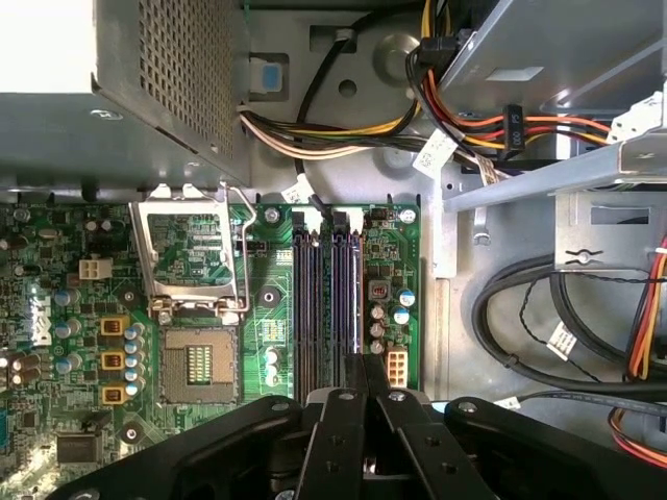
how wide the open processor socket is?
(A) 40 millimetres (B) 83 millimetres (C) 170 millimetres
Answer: (A)
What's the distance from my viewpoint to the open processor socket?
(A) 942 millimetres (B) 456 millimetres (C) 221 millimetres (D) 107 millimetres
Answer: (C)
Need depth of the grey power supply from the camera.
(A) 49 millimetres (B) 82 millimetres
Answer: (B)
